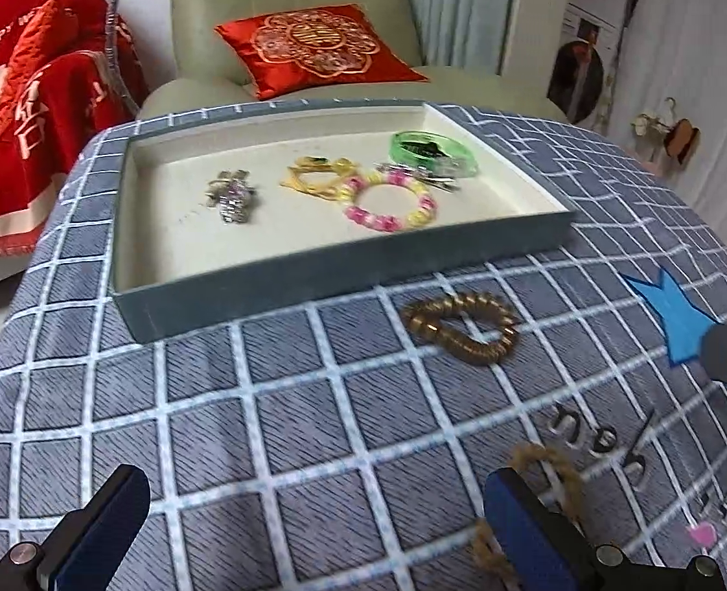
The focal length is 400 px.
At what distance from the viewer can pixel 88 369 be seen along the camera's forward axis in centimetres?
16.1

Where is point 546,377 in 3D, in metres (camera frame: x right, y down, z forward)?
(0.095, 0.039, 0.188)

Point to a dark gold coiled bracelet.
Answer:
[461, 326]

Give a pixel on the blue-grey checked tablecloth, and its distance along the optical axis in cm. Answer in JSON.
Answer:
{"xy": [244, 428], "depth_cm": 15.1}

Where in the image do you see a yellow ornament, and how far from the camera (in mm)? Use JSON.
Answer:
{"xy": [312, 177], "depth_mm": 291}

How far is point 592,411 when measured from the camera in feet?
0.578

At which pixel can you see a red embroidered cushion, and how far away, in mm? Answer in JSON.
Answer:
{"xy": [317, 46], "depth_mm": 824}

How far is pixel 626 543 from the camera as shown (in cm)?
12.6

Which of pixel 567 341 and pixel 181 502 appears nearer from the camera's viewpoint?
pixel 181 502

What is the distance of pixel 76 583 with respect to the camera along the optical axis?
1.94 inches

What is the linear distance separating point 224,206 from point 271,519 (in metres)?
0.192

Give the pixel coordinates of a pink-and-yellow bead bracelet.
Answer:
[390, 203]

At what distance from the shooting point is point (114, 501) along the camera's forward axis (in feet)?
0.243

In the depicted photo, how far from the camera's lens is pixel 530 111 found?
0.824 m

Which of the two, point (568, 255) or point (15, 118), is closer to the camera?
point (568, 255)

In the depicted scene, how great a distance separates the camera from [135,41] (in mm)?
1099

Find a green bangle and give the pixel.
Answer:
[432, 151]

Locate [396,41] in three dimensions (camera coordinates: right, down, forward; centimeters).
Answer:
(13.4, -84.2, 112.7)

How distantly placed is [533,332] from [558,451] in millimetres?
72

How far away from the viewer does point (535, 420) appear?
16.9 cm

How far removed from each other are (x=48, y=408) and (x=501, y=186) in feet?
1.153

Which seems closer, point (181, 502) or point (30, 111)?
point (181, 502)

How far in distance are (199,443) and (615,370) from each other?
0.726 feet
